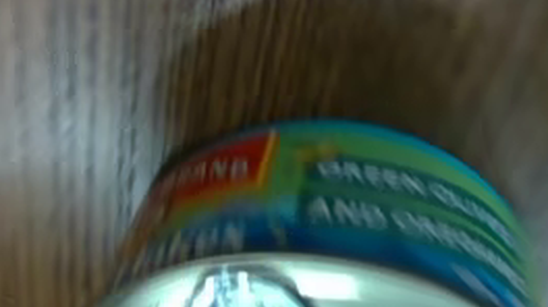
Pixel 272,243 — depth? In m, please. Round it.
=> about 0.08 metres
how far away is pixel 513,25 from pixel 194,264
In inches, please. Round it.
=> about 2 inches
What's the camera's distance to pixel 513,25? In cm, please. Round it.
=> about 9 centimetres
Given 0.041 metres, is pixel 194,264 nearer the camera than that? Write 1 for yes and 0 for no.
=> 0
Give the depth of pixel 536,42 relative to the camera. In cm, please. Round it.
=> about 9 centimetres
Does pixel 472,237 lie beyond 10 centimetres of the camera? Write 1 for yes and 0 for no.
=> 0
